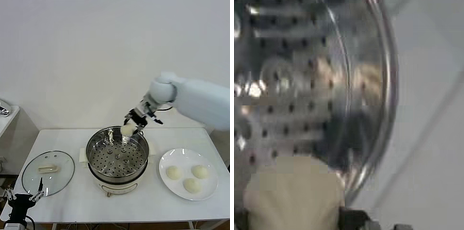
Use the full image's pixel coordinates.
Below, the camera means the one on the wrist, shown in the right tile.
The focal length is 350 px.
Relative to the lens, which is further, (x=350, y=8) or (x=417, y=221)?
(x=417, y=221)

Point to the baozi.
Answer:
(293, 203)

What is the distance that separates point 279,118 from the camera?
354 mm

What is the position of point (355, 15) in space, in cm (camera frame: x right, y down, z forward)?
(0.5, -10.1, 37.1)

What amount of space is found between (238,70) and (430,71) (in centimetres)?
46.6

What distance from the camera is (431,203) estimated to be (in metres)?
0.571

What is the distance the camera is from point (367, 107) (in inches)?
14.54

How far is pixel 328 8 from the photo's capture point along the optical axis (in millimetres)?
386

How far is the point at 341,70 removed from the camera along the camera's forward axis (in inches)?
15.59

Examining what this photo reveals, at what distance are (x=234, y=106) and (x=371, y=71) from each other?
14.5cm

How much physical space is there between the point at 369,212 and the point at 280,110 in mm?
326

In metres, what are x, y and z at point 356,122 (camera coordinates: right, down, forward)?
(0.007, 0.009, 0.378)

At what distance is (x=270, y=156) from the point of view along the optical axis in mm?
345

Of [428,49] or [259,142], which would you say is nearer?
[259,142]

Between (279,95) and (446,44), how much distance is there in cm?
48.4

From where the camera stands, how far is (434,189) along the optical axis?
1.934 feet

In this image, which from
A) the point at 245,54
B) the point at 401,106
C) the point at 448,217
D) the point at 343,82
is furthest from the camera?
the point at 401,106

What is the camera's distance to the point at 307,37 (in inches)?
15.08
